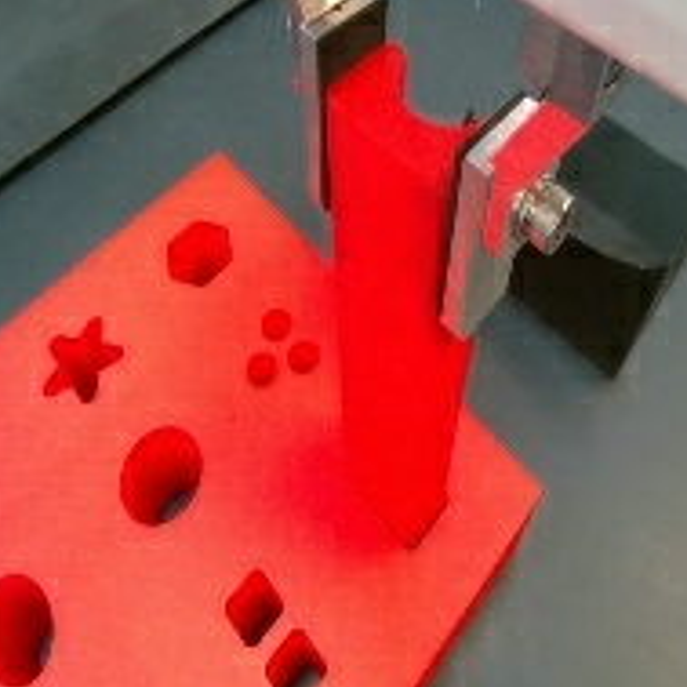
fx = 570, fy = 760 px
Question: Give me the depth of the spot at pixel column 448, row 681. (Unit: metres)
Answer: 0.251

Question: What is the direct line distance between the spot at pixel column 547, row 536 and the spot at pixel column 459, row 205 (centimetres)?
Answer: 20.5

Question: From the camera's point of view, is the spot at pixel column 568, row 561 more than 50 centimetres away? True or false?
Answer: false

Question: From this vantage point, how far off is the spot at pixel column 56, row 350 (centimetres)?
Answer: 28.2

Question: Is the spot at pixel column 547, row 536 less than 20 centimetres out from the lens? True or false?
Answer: false

